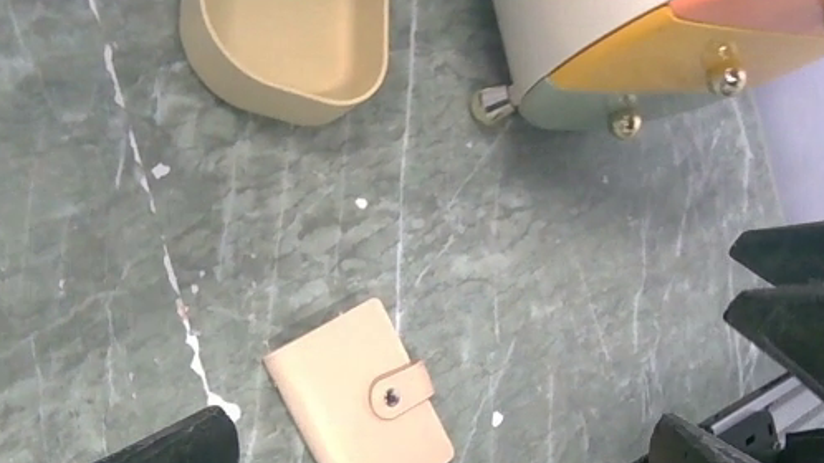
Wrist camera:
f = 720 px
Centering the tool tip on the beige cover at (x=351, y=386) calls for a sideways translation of 59 mm to the left.
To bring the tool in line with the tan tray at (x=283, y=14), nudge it left.
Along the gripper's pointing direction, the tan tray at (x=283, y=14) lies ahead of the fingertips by 312 mm.
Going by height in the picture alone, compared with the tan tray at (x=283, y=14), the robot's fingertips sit lower.
